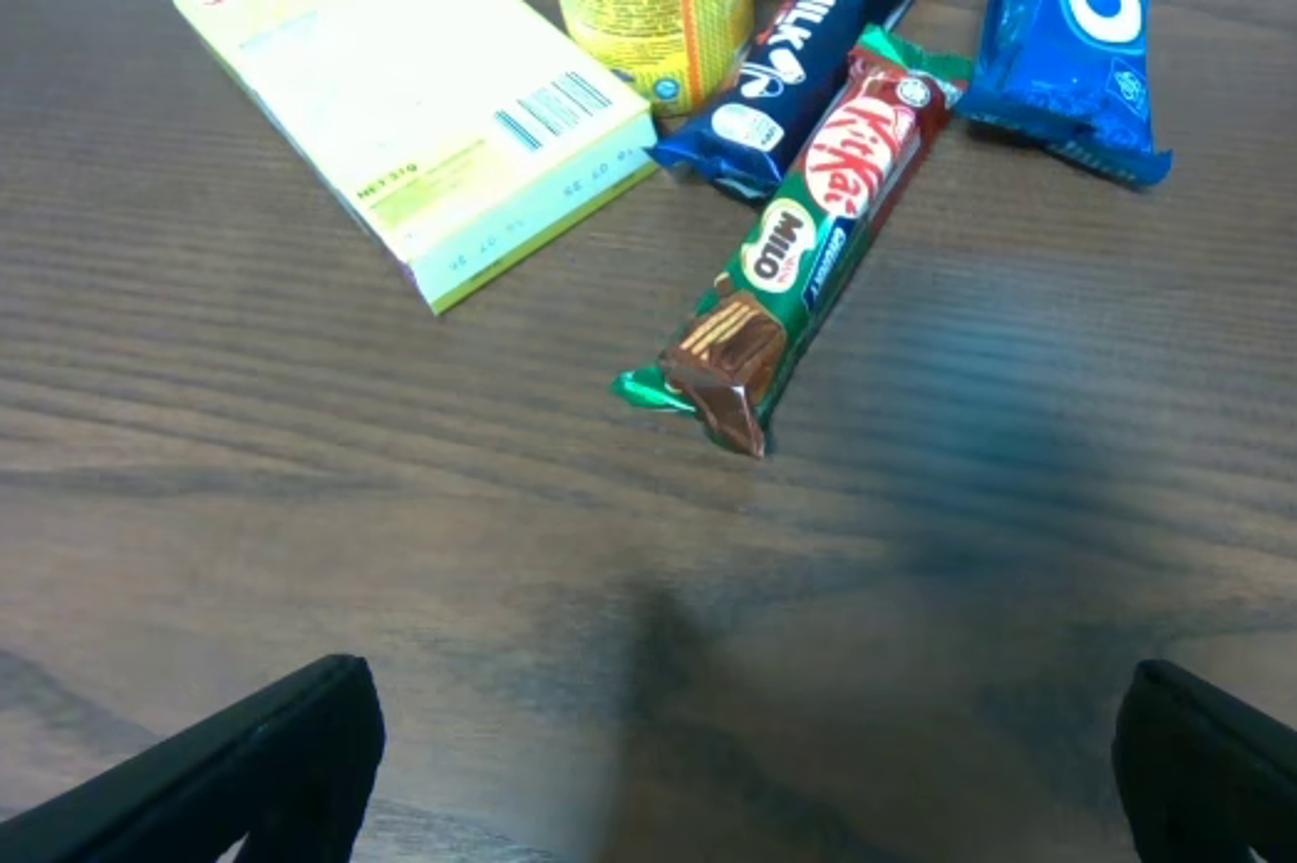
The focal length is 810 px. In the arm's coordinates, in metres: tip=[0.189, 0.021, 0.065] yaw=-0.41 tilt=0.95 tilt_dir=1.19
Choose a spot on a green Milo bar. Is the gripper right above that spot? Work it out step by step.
Green Milo bar: pixel (774, 293)
Going straight down, the gripper lands at: (748, 760)
Gap right in the image ≈ 0.005 m
Gap up in the image ≈ 0.100 m
Image right, in the arm's axes = (cos(yaw), sin(yaw)) = (cos(-0.41), sin(-0.41)) = (0.917, -0.399)
Image up, in the arm's axes = (-sin(yaw), cos(yaw)) = (0.399, 0.917)
Move = gap right × image right + gap up × image up = 0.005 × (0.917, -0.399) + 0.100 × (0.399, 0.917) = (0.044, 0.090) m
New position = tip + move = (0.189, 0.021) + (0.044, 0.090) = (0.233, 0.111) m
Distance to move = √(0.044² + 0.090²) = 0.100 m
Lined up (within 0.02 m)? 0.100 ≥ 0.02, so no
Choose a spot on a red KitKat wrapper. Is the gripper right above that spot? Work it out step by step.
Red KitKat wrapper: pixel (861, 145)
Going straight down, the gripper lands at: (748, 760)
Gap right in the image ≈ 0.029 m
Gap up in the image ≈ 0.146 m
Image right, in the arm's axes = (cos(yaw), sin(yaw)) = (cos(-0.41), sin(-0.41)) = (0.917, -0.399)
Image up, in the arm's axes = (-sin(yaw), cos(yaw)) = (0.399, 0.917)
Move = gap right × image right + gap up × image up = 0.029 × (0.917, -0.399) + 0.146 × (0.399, 0.917) = (0.085, 0.122) m
New position = tip + move = (0.189, 0.021) + (0.085, 0.122) = (0.274, 0.143) m
Distance to move = √(0.085² + 0.122²) = 0.149 m
Lined up (within 0.02 m)? 0.149 ≥ 0.02, so no
